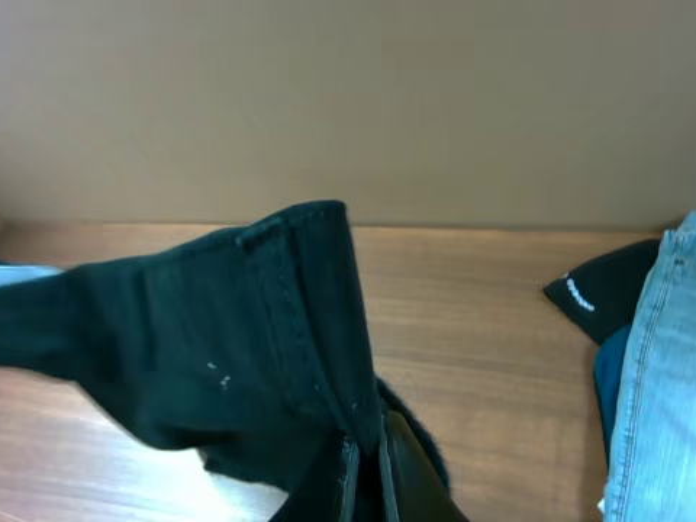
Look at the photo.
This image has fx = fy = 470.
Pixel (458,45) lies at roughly 50 cm from the camera.
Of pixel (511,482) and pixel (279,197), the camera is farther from pixel (279,197).
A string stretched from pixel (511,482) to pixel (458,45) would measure 47 cm.
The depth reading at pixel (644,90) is 49 cm.
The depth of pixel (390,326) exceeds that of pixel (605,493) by 21 cm.
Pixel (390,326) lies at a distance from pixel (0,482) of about 56 cm.
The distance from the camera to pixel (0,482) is 65 cm.
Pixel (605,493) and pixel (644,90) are 42 cm apart.
